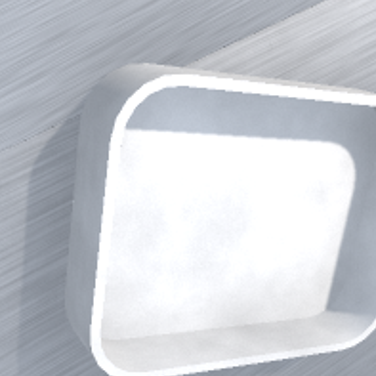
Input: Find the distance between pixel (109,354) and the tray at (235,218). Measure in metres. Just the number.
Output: 0.081
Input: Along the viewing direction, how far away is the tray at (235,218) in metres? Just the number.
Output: 0.284
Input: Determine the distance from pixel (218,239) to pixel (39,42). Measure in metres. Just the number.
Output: 0.112
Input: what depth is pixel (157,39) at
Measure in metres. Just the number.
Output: 0.247
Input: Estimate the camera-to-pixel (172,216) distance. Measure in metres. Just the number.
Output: 0.268
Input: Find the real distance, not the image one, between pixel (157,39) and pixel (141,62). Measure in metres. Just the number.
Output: 0.010
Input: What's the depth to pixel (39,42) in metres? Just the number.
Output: 0.227
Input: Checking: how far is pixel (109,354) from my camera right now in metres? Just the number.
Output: 0.253
